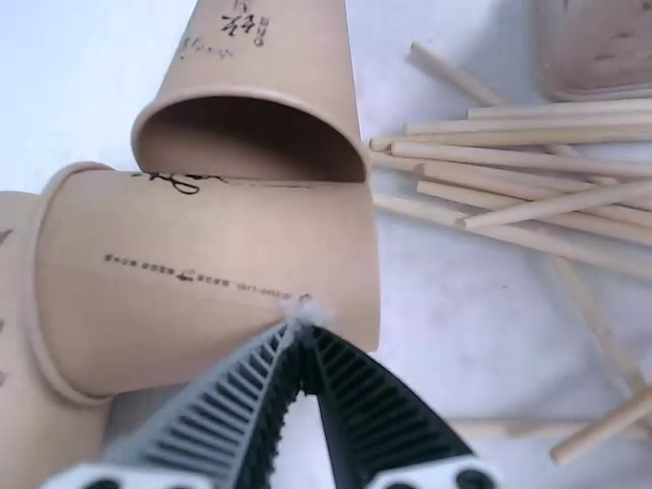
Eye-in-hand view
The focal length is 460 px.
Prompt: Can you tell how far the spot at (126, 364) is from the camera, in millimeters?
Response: 118

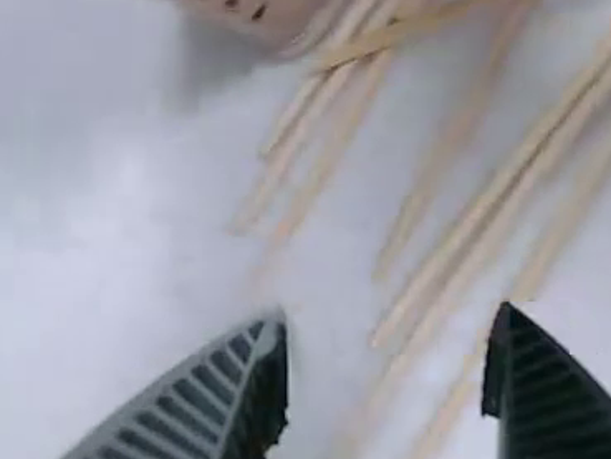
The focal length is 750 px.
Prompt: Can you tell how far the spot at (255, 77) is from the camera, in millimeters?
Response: 262

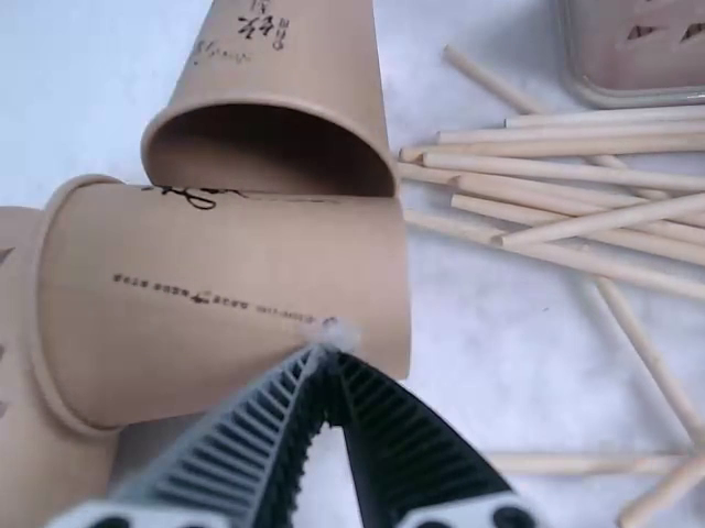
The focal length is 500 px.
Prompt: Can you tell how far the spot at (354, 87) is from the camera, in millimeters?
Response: 137

